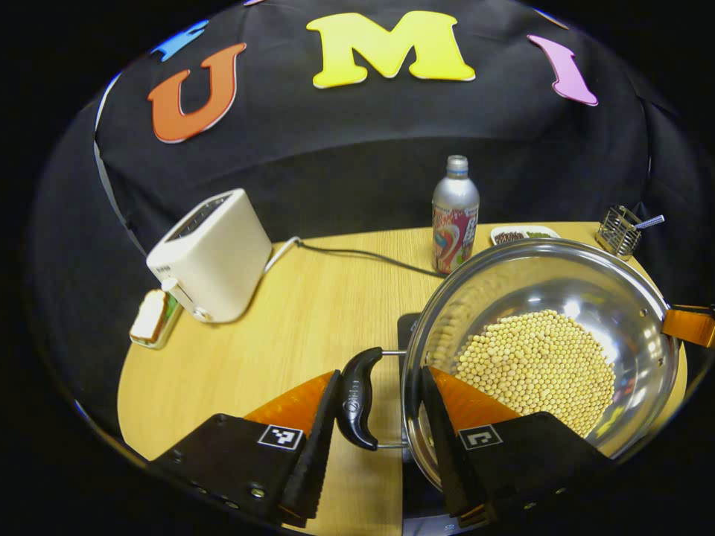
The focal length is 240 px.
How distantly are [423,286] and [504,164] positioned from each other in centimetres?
39.9

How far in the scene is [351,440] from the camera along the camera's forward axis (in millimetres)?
94

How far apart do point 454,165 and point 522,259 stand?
0.451 feet

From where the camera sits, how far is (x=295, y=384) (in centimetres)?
23.4

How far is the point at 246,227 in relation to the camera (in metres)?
0.379

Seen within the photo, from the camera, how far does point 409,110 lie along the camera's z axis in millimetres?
375

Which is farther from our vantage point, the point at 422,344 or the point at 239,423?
the point at 422,344

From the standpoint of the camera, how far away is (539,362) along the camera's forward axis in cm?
14.9

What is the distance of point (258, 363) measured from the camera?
26.3cm

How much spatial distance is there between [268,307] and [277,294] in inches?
1.17

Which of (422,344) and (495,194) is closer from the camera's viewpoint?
(422,344)

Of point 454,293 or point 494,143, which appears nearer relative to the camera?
point 454,293

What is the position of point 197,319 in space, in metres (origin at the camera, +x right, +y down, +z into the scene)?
(-0.265, 0.092, 0.318)

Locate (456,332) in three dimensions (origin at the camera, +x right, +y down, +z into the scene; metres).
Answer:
(0.085, 0.064, 0.185)

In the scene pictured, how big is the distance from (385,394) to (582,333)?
21.9 centimetres

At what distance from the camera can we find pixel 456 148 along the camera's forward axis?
0.417m

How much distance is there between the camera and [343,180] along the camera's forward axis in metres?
0.486

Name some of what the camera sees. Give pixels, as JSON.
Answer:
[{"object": "small packet", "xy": [152, 319]}]
